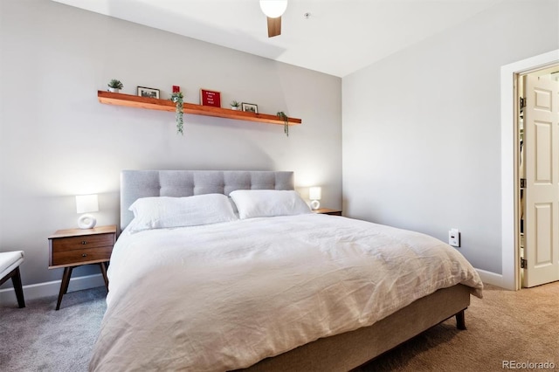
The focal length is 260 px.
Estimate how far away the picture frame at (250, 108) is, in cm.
354.1
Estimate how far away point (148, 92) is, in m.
2.908
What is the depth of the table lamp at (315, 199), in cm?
386.9
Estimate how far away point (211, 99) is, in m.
3.256
